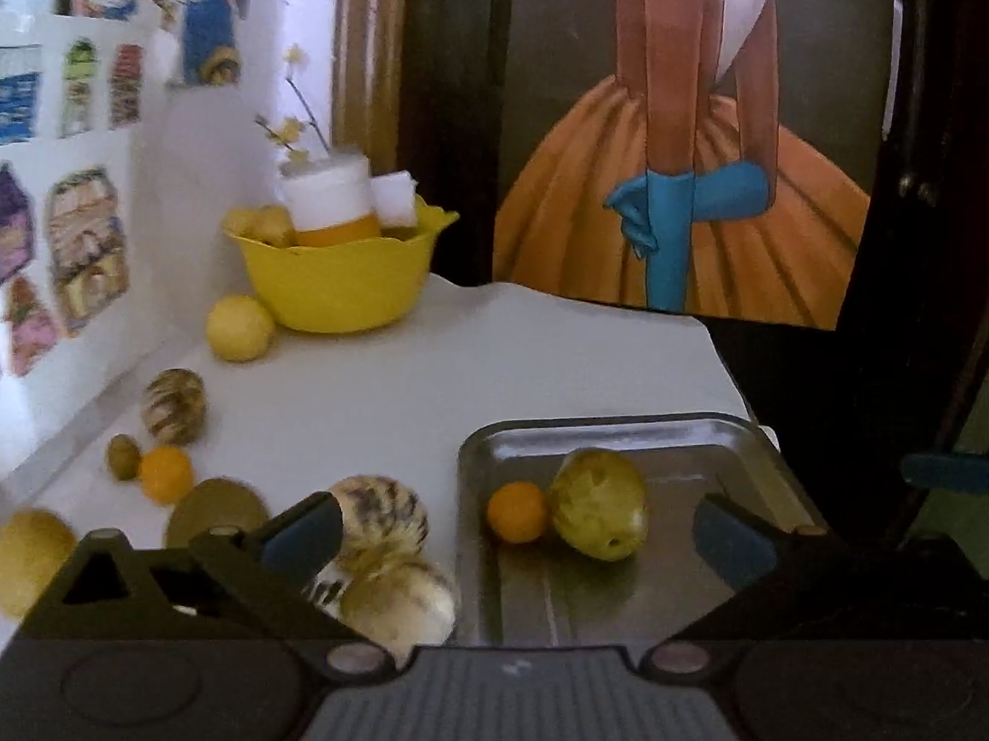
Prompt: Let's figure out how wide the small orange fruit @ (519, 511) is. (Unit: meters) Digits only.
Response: 0.033

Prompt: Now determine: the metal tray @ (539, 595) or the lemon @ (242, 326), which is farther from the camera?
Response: lemon

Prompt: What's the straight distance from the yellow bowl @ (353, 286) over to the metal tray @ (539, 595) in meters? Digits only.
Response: 0.295

